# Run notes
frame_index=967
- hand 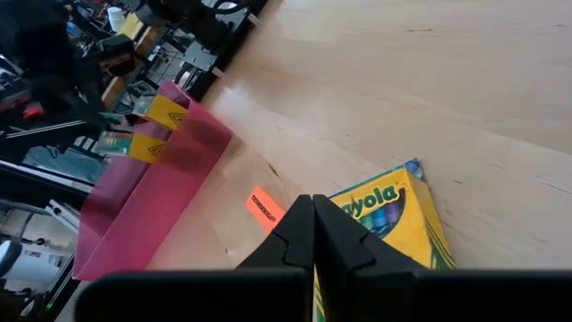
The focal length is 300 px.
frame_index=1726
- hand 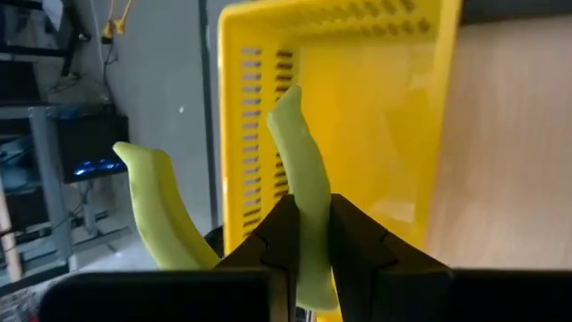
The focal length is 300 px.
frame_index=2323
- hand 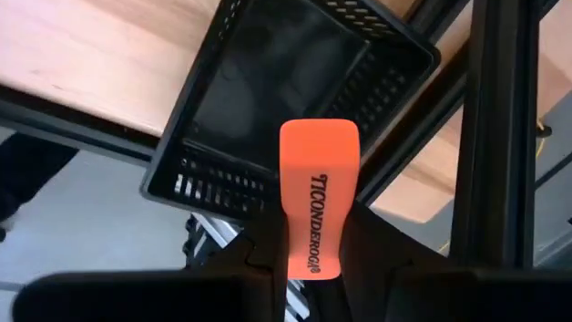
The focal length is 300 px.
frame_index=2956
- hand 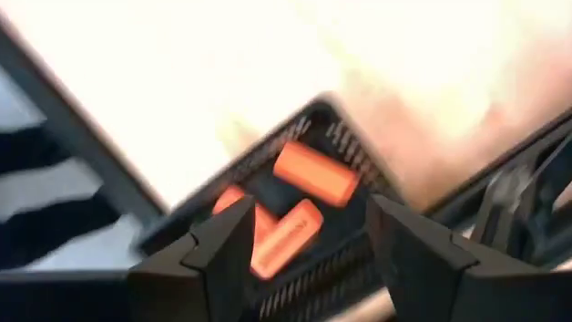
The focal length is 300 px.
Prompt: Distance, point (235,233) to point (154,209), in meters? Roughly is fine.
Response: 0.19

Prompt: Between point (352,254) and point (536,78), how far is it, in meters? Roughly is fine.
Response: 0.17

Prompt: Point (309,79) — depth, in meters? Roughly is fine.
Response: 0.21

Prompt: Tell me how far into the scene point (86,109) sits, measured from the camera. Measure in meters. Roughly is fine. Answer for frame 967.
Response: 0.34

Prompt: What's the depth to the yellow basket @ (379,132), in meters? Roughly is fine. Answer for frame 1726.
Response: 0.16

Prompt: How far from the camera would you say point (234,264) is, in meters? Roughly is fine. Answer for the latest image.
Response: 0.08

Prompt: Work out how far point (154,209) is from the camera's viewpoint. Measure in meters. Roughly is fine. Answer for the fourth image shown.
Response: 0.24

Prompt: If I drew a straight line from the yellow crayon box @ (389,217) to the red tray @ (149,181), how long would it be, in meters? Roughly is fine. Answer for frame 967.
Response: 0.28

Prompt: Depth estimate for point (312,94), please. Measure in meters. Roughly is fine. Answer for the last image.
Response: 0.21

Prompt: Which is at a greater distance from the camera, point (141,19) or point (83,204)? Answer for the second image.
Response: point (83,204)

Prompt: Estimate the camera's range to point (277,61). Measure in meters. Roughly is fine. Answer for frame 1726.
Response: 0.17

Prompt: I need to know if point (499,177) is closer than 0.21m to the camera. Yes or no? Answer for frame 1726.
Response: yes

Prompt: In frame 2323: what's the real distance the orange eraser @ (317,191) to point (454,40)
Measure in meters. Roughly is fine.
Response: 0.18

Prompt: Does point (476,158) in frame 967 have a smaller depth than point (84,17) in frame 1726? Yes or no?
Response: yes

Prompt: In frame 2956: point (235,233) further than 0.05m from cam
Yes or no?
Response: yes

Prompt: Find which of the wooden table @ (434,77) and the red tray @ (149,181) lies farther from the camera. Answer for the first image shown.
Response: red tray

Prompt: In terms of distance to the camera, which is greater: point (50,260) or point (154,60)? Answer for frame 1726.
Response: point (50,260)

